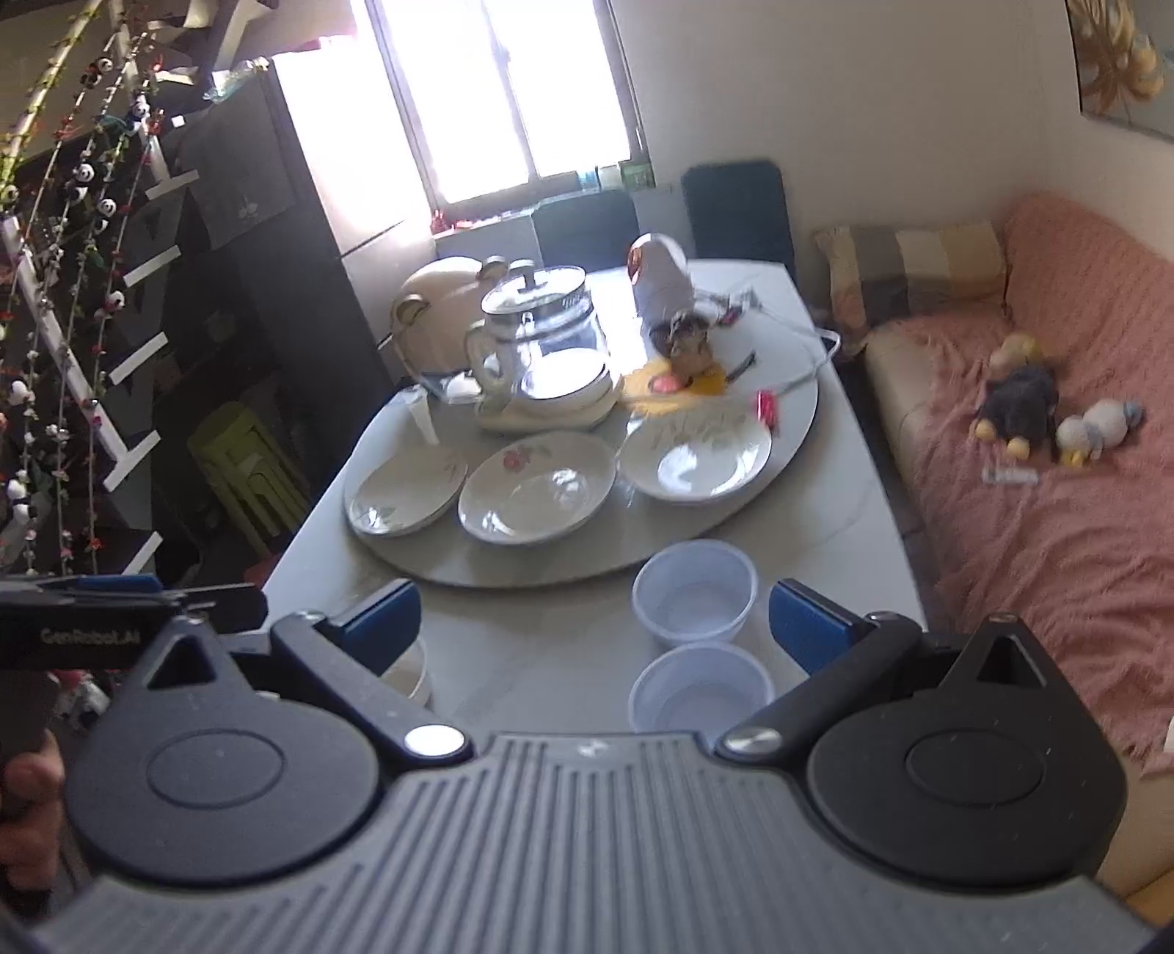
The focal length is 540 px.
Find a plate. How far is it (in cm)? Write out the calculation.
Location: (544, 485)
Endpoints: (459, 516), (614, 463)
Size in pixels = sqrt((614 - 459)**2 + (516 - 463)**2) = 164 px
Physical size ~ 20.1 cm
Depth = focal length * physical size / size in pixels = 540 * 20.1 / 164 = 66.2 cm
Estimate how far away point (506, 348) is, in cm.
70.2
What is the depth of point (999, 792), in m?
0.038
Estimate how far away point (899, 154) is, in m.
1.446
